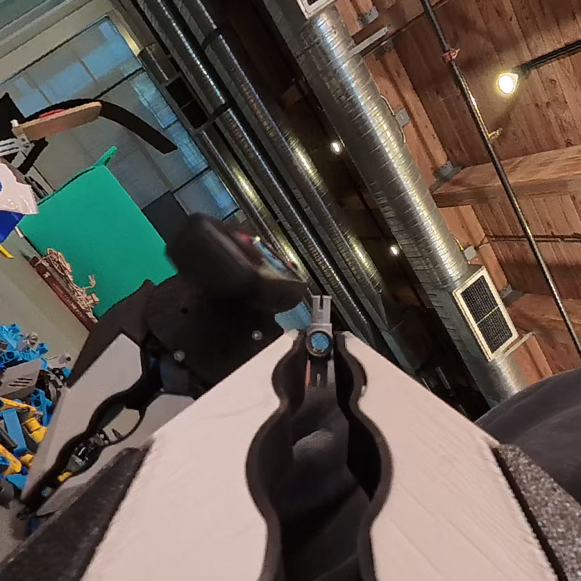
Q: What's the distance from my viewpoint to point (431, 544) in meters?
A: 0.071 meters
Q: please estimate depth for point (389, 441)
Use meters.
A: 0.093 meters
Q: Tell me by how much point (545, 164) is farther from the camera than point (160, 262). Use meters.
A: 2.104 meters
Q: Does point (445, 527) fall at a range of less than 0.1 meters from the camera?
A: yep
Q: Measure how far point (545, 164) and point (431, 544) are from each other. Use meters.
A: 3.969 meters
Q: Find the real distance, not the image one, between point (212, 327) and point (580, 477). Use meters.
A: 0.218 meters
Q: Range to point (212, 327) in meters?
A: 0.311 meters
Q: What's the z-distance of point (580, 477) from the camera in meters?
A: 0.281 meters
